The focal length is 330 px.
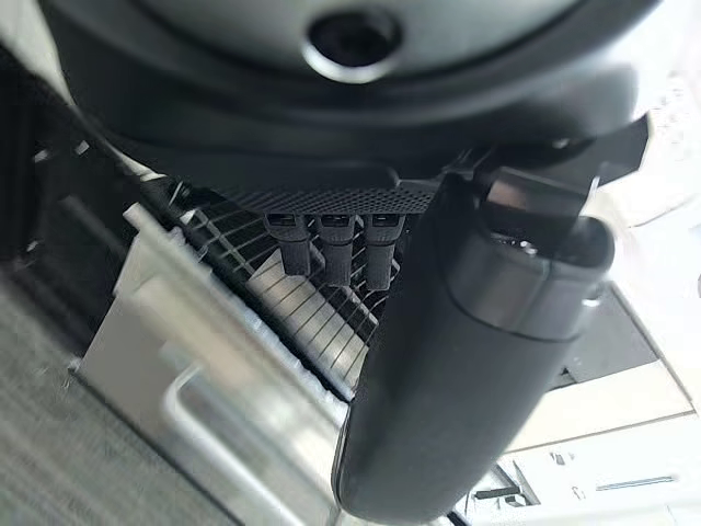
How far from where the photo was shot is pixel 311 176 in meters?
0.065

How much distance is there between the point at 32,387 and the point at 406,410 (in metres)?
0.720

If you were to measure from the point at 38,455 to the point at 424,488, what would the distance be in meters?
0.690

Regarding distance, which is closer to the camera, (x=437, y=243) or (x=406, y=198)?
(x=437, y=243)

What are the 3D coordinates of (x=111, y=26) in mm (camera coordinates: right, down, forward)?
(-33, -32, 43)

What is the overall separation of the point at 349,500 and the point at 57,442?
2.178 ft

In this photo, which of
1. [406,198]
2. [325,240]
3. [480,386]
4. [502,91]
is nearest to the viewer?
[502,91]

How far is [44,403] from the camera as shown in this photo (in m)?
0.525

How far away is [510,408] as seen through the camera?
0.074 metres

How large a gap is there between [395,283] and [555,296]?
0.034 meters

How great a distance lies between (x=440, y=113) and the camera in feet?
0.168

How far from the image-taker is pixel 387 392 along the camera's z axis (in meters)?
0.082

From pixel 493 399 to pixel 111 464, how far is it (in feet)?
2.368

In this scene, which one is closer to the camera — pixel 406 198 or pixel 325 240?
pixel 406 198

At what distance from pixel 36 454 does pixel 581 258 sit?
0.746 metres

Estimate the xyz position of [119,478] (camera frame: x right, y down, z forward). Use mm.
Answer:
(-413, 340, 551)

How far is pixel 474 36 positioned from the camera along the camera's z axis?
0.045 metres

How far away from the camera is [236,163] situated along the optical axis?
6.1 centimetres

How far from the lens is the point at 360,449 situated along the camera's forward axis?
95mm

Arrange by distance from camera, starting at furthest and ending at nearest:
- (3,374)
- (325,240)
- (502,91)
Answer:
(3,374) > (325,240) > (502,91)

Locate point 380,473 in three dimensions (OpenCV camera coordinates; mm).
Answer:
(4, 55, 93)

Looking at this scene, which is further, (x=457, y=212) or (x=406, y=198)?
(x=406, y=198)

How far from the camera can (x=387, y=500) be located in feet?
0.321
